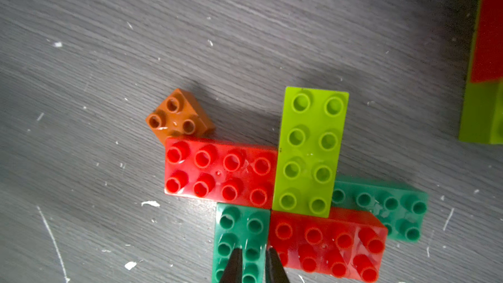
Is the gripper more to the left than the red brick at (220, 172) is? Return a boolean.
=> false
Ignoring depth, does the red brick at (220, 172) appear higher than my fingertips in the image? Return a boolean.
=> true
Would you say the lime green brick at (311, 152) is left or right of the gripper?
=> right
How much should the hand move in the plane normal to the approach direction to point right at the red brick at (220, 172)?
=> left 0.022m and up 0.029m
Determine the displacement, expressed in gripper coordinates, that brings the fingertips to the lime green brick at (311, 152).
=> right 0.026m, up 0.044m and forward 0.022m
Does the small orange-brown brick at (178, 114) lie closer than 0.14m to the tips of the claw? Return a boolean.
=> true
